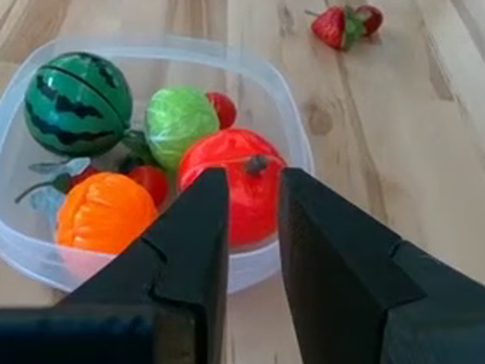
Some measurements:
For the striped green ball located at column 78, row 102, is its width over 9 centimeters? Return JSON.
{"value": false}
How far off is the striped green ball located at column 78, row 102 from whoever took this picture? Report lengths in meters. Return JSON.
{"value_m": 0.305}
